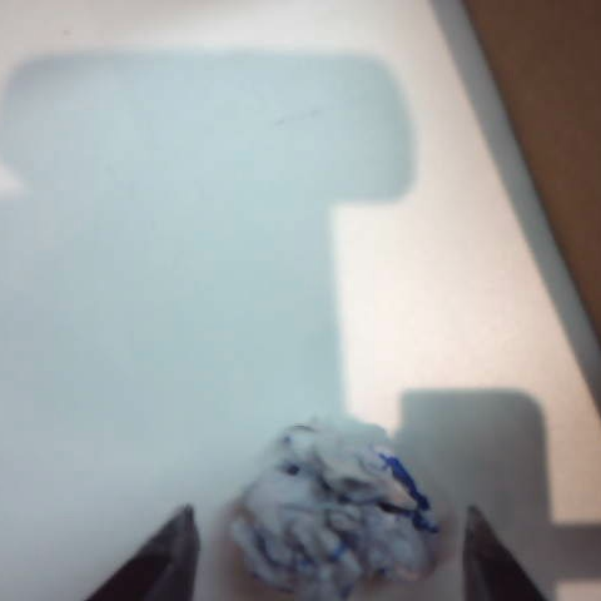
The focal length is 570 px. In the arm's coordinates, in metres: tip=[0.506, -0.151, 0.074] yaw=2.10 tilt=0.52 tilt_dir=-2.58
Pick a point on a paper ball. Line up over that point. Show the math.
Paper ball: at (338, 507)
Spot straight below the gripper: (340, 493)
Gap right in the image ≈ 0.000 m
Gap up in the image ≈ -0.004 m
Image right, in the arm's axes = (cos(yaw), sin(yaw)) = (cos(2.10), sin(2.10)) = (-0.505, 0.863)
Image up, in the arm's axes = (-sin(yaw), cos(yaw)) = (-0.863, -0.505)
Move = gap right × image right + gap up × image up = 0.000 × (-0.505, 0.863) + (-0.004) × (-0.863, -0.505) = (0.003, 0.002) m
Goal = tip + move = (0.506, -0.151) + (0.003, 0.002) = (0.509, -0.149) m
Length of the move = √(0.003² + 0.002²) = 0.004 m
Lined up before the move (within 0.02 m)? 0.004 < 0.02, so yes
